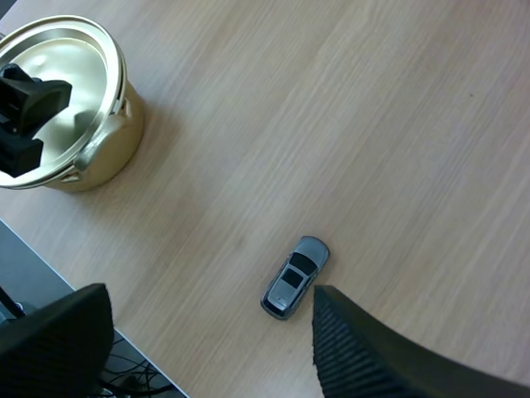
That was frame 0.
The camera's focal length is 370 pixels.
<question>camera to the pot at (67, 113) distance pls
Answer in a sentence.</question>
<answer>It's about 299mm away.</answer>
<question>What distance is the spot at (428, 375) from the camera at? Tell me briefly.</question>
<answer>About 64mm.</answer>
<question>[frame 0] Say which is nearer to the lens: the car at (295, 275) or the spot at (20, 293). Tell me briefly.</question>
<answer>The car at (295, 275), it seems.</answer>
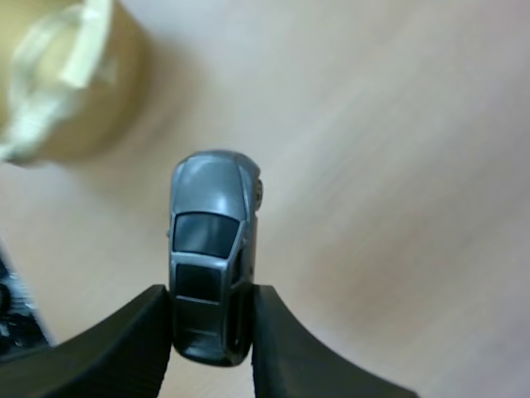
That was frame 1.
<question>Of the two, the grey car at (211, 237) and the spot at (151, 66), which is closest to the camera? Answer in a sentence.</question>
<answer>The grey car at (211, 237) sits closer.</answer>
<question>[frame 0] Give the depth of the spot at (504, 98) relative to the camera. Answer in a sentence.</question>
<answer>The camera is 299mm from the spot at (504, 98).</answer>
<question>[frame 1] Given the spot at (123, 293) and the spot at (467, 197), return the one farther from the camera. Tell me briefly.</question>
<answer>Probably the spot at (123, 293).</answer>
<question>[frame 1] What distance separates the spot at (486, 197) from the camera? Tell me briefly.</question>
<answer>Around 134mm.</answer>
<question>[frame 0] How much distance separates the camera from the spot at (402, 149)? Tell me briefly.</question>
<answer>Roughly 304mm.</answer>
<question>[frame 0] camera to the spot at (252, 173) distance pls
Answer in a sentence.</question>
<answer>It's about 326mm away.</answer>
